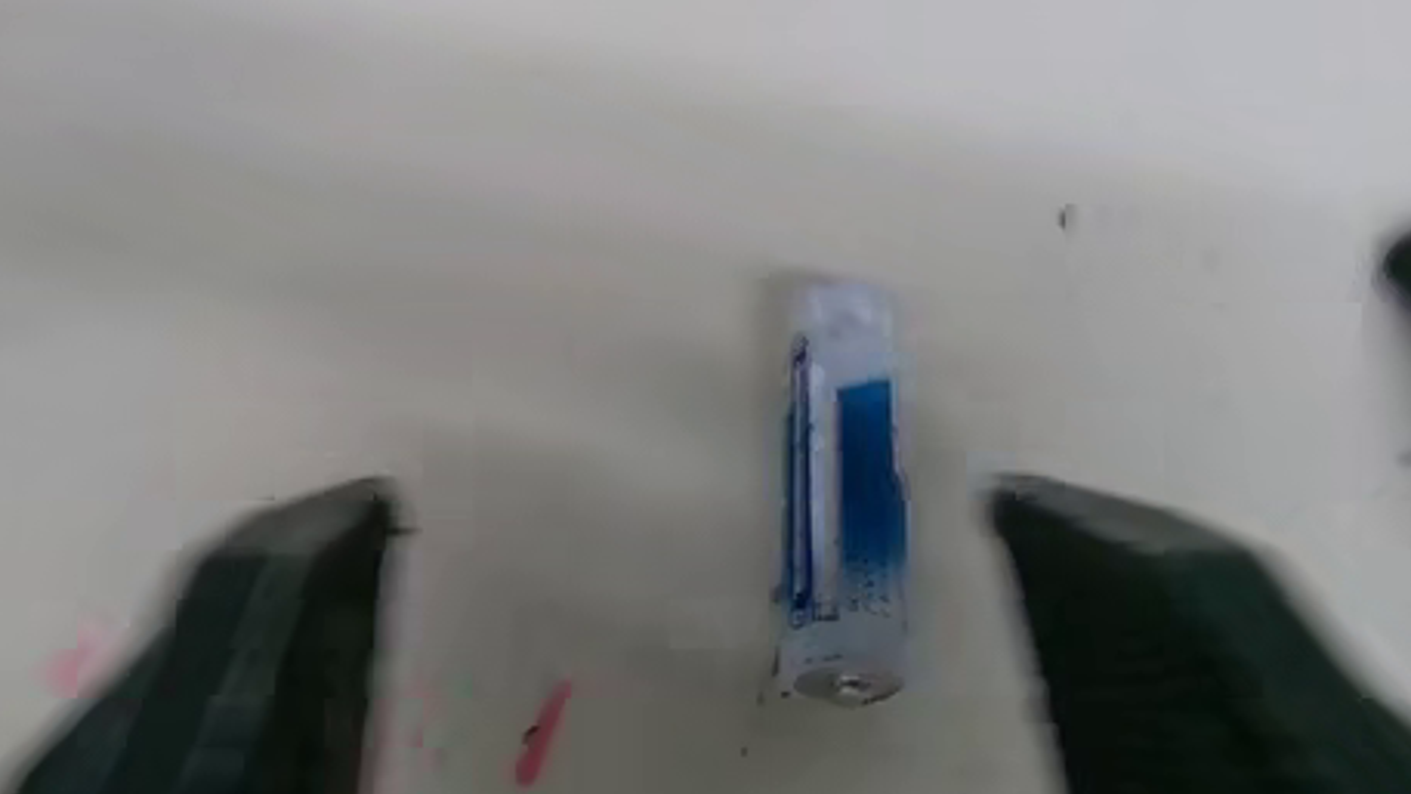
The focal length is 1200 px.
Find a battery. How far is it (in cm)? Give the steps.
Location: (841, 576)
Opposite edges: (783, 491), (906, 496)
Apparent size = sqrt((906 - 783)**2 + (496 - 491)**2) = 123 px
True size ~ 1.3 cm
Depth = focal length * true size / apparent size = 1200 * 1.3 / 123 = 12.7 cm
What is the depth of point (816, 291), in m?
0.156
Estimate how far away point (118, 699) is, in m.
0.067
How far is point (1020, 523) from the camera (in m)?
0.098
